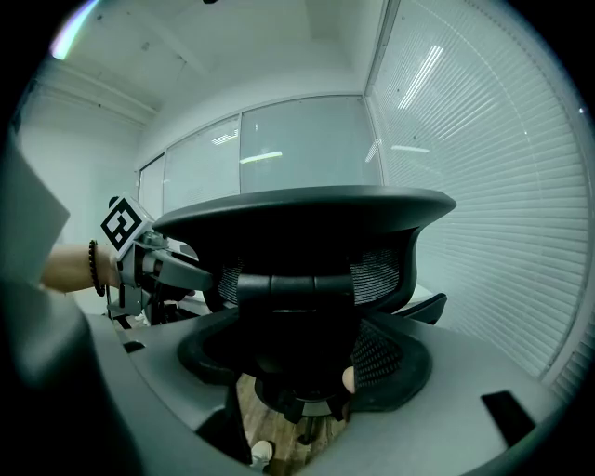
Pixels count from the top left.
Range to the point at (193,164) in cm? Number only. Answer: 130.8
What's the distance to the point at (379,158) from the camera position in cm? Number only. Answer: 102.5
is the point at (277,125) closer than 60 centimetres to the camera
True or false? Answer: false
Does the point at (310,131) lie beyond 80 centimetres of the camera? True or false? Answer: true
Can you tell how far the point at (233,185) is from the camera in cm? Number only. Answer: 124.3
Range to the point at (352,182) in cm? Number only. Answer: 109.5
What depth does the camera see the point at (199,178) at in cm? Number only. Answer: 130.3
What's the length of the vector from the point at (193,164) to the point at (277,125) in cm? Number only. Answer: 106.0
